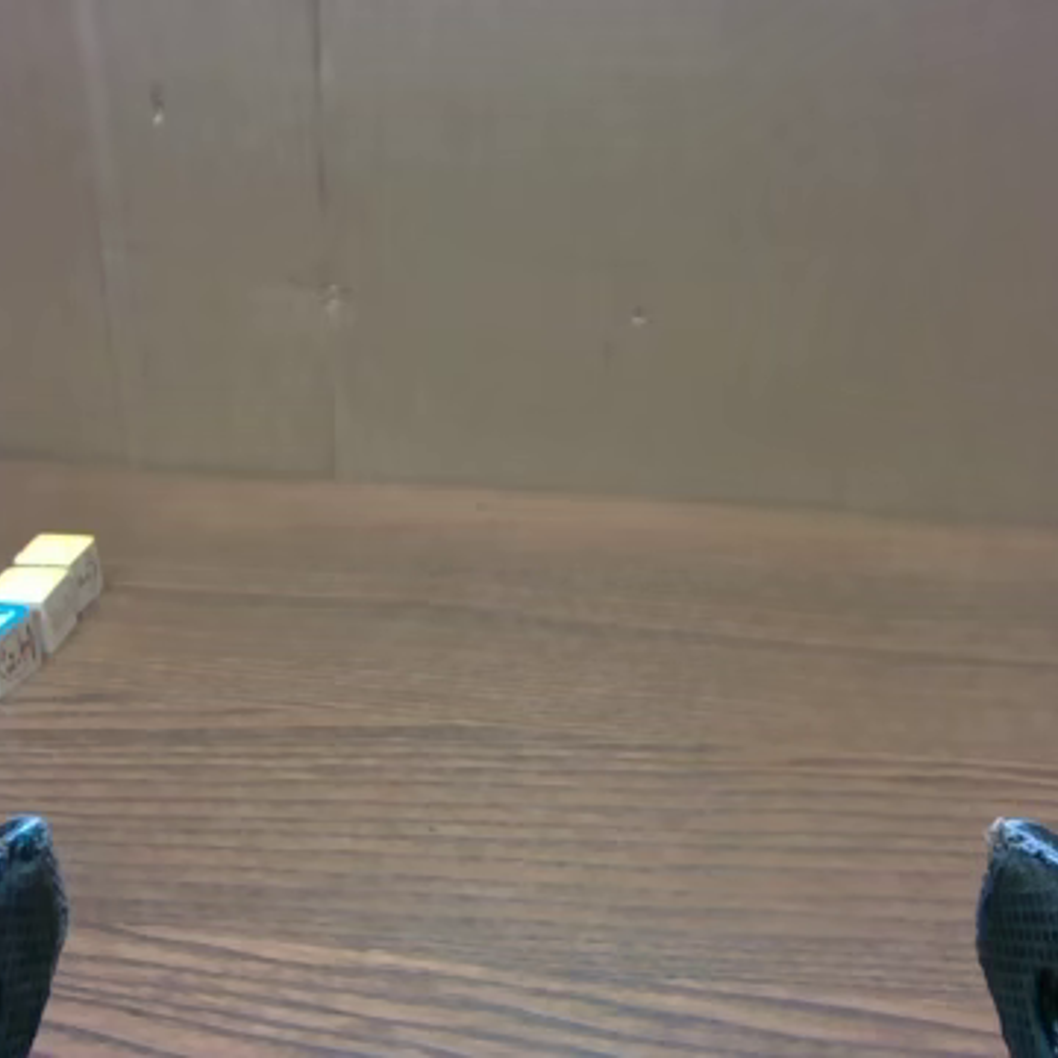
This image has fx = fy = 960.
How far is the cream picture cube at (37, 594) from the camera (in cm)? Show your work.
True span ~ 3.9 cm
Edge pixels: (9, 570), (74, 625)
Apparent span = sqrt((74 - 9)**2 + (625 - 570)**2) = 85 px
Depth = focal length * true span / apparent span = 960 * 3.9 / 85 = 44.0 cm
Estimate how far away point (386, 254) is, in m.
0.576
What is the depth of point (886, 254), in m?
0.548
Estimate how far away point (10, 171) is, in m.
0.580
